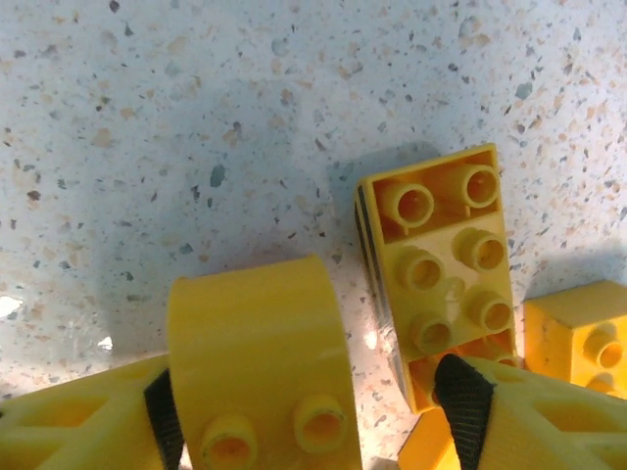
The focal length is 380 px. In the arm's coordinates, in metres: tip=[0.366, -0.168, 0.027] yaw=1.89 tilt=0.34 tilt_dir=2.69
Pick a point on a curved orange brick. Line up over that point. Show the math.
Curved orange brick: pixel (255, 363)
Spot straight below the gripper: (318, 374)
Offset right in the image ≈ -0.016 m
Offset up in the image ≈ 0.017 m
Image right, in the arm's axes = (cos(yaw), sin(yaw)) = (cos(1.89), sin(1.89)) = (-0.314, 0.949)
Image up, in the arm's axes = (-sin(yaw), cos(yaw)) = (-0.949, -0.314)
Move = offset right * image right + offset up * image up = -0.016 * (-0.314, 0.949) + 0.017 * (-0.949, -0.314) = (-0.011, -0.021) m
Target = tip + move = (0.366, -0.168) + (-0.011, -0.021) = (0.355, -0.189) m
Distance to move = sqrt((-0.011)^2 + (-0.021)^2) = 0.024 m
Lined up before the move (within 0.02 m)? 0.024 >= 0.02, so no
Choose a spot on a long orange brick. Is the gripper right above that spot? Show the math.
Long orange brick: pixel (441, 263)
Spot straight below the gripper: (318, 374)
Offset right in the image ≈ 0.027 m
Offset up in the image ≈ 0.028 m
Image right, in the arm's axes = (cos(yaw), sin(yaw)) = (cos(1.89), sin(1.89)) = (-0.314, 0.949)
Image up, in the arm's axes = (-sin(yaw), cos(yaw)) = (-0.949, -0.314)
Move = offset right * image right + offset up * image up = 0.027 * (-0.314, 0.949) + 0.028 * (-0.949, -0.314) = (-0.035, 0.017) m
Target = tip + move = (0.366, -0.168) + (-0.035, 0.017) = (0.331, -0.151) m
Distance to move = sqrt((-0.035)^2 + 0.017^2) = 0.039 m
Lined up (within 0.02 m)? 0.039 >= 0.02, so no
